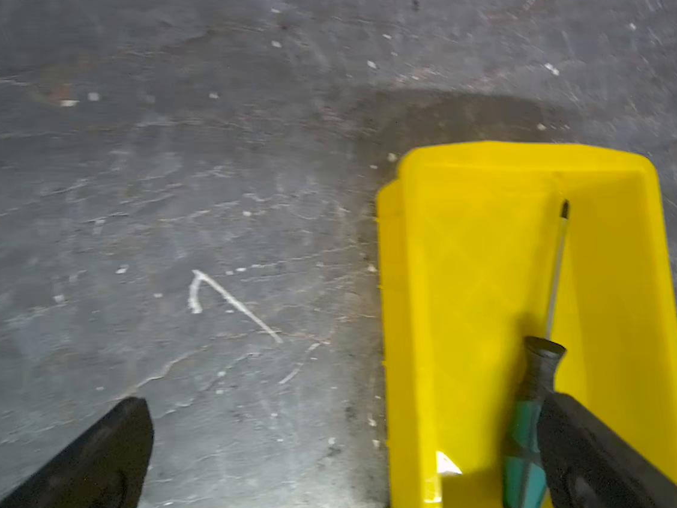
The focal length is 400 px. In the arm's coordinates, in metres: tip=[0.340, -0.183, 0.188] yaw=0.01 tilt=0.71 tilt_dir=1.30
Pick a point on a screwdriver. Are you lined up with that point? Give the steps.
Screwdriver: pixel (525, 481)
Spot straight below the gripper: (279, 345)
Offset right in the image ~ 0.156 m
Offset up in the image ~ -0.080 m
Image right, in the arm's axes = (cos(yaw), sin(yaw)) = (cos(0.01), sin(0.01)) = (1.000, 0.010)
Image up, in the arm's axes = (-sin(yaw), cos(yaw)) = (-0.010, 1.000)
Move = offset right * image right + offset up * image up = 0.156 * (1.000, 0.010) + (-0.080) * (-0.010, 1.000) = (0.157, -0.078) m
New position = tip + move = (0.340, -0.183) + (0.157, -0.078) = (0.497, -0.261) m
Length of the move = sqrt(0.157**2 + (-0.078)**2) = 0.175 m
Lined up (within 0.02 m)? 0.175 >= 0.02, so no
